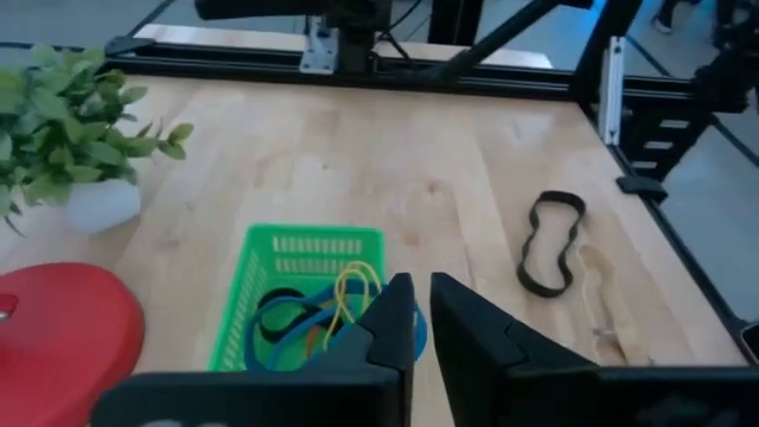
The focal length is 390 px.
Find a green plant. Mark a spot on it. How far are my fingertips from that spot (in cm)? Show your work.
Where the fingertips would meet: at (418, 284), depth ~ 11.0 cm
Green plant: at (67, 147), depth ~ 27.7 cm
Forward = object depth - fingertip depth = 27.7 - 11.0 = 16.7 cm
Right of the fingertips ~ -24.1 cm
Down from the fingertips ~ -7.0 cm
Distance = sqrt(forward**2 + right**2 + down**2) = sqrt(16.7**2 + (-24.1)**2 + (-7.0)**2) = 30.1 cm
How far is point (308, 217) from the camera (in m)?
0.404
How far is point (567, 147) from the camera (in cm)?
52.7
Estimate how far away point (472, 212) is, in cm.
42.7
